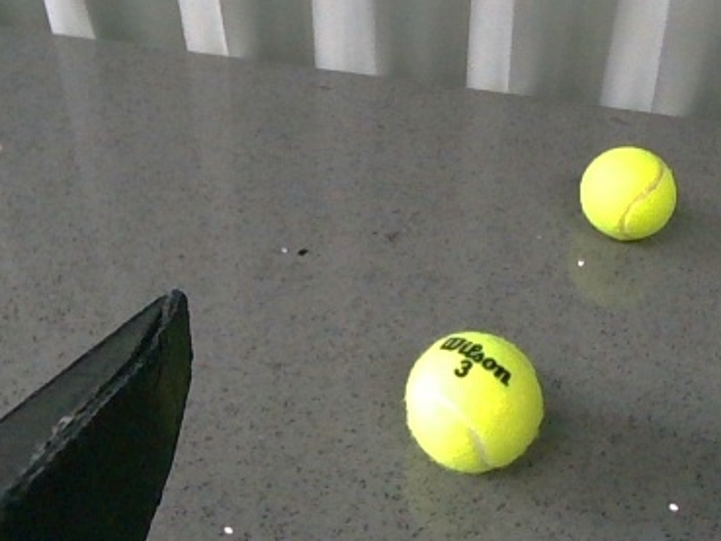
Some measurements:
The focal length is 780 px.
1. How far to go forward till I'm level with the tennis ball seen at (x=473, y=387)? [centimetres] Digits only.
18.3
2. tell me up or down in the wrist image to point at the tennis ball seen at (x=473, y=387)
down
